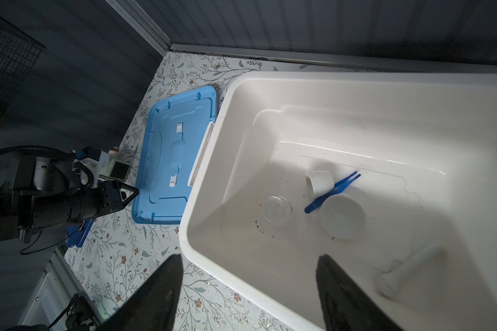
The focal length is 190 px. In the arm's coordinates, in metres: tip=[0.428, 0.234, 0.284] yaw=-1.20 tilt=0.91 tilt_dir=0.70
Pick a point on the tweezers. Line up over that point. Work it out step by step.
Tweezers: pixel (332, 193)
Going straight down, the gripper lands at: (308, 243)
Offset right in the image ≈ 0.048 m
Offset up in the image ≈ 0.074 m
Image right, in the arm's axes = (cos(yaw), sin(yaw)) = (cos(-1.20), sin(-1.20)) = (0.362, -0.932)
Image up, in the arm's axes = (-sin(yaw), cos(yaw)) = (0.932, 0.362)
Move = offset right × image right + offset up × image up = 0.048 × (0.362, -0.932) + 0.074 × (0.932, 0.362) = (0.086, -0.018) m
New position = tip + move = (0.428, 0.234) + (0.086, -0.018) = (0.514, 0.216) m
Length of the move = √(0.086² + (-0.018)²) = 0.088 m
Lined up before the move (within 0.02 m)? 0.088 ≥ 0.02, so no
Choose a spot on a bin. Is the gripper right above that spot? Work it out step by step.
Bin: pixel (212, 180)
Going straight down, the gripper lands at: (308, 243)
Offset right in the image ≈ -0.100 m
Offset up in the image ≈ 0.079 m
Image right, in the arm's axes = (cos(yaw), sin(yaw)) = (cos(-1.20), sin(-1.20)) = (0.362, -0.932)
Image up, in the arm's axes = (-sin(yaw), cos(yaw)) = (0.932, 0.362)
Move = offset right × image right + offset up × image up = -0.100 × (0.362, -0.932) + 0.079 × (0.932, 0.362) = (0.037, 0.122) m
New position = tip + move = (0.428, 0.234) + (0.037, 0.122) = (0.465, 0.356) m
Length of the move = √(0.037² + 0.122²) = 0.127 m
Lined up (within 0.02 m)? 0.127 ≥ 0.02, so no
